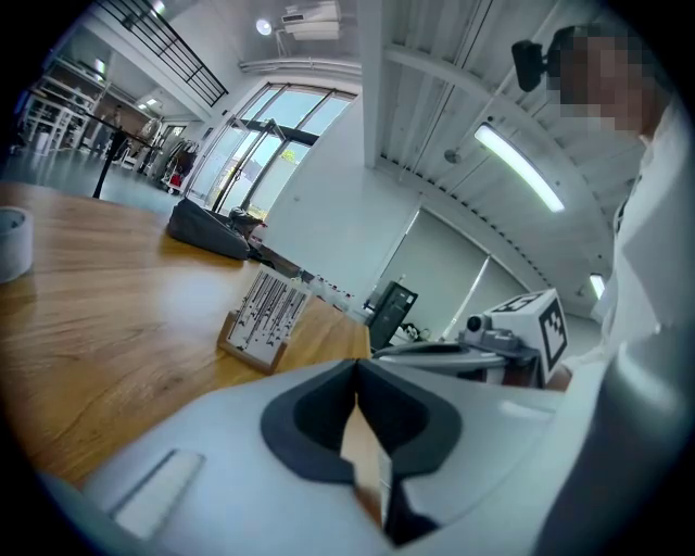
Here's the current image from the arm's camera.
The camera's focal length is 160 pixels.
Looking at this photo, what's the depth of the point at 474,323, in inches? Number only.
6.5

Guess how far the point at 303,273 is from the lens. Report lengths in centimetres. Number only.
278.9

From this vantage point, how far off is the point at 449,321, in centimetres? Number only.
286.3

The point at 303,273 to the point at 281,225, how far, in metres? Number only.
1.049

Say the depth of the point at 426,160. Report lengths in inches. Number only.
81.7

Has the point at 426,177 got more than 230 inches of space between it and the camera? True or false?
false

